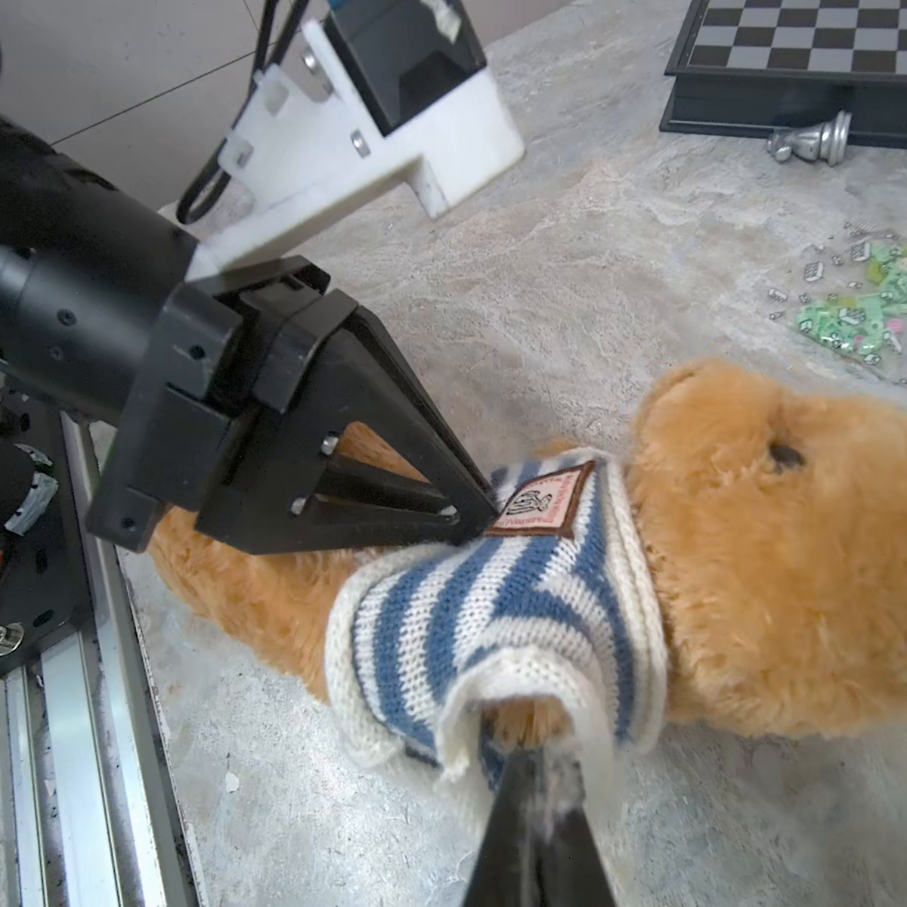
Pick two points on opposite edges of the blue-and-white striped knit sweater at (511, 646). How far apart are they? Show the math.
Actual size ≈ 9.5 cm
Edge pixels: (329, 695), (657, 608)
Apparent size = √((657 - 329)² + (695 - 608)²) = 339 px
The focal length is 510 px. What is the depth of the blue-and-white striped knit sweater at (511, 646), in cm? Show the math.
Distance = focal length · actual size / apparent size = 510 · 9.5 / 339 = 14.3 cm
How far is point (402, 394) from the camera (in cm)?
15.3
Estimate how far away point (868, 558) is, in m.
0.133
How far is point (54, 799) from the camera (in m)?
0.243
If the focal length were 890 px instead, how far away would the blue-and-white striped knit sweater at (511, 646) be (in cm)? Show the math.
Distance = focal length · actual size / apparent size = 890 · 9.5 / 339 = 24.9 cm
